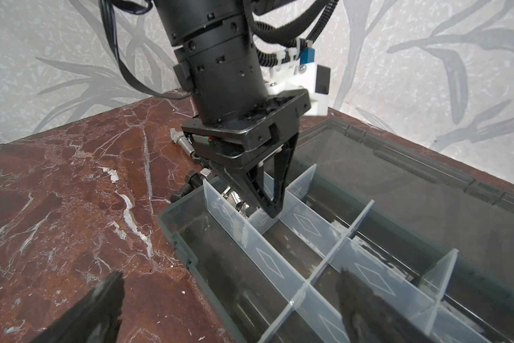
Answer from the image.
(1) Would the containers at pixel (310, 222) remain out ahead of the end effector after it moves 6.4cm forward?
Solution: yes
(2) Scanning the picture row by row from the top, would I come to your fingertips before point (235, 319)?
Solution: Yes.
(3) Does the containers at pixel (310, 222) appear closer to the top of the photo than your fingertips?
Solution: Yes.
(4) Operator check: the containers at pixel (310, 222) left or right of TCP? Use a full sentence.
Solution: The containers at pixel (310, 222) are positioned to the gripper's right.
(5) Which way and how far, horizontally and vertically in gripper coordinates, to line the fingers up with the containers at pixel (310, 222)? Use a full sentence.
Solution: The alignment correction needed for the containers at pixel (310, 222) in gripper coordinates is 9.4cm to the right and 7.9cm down.
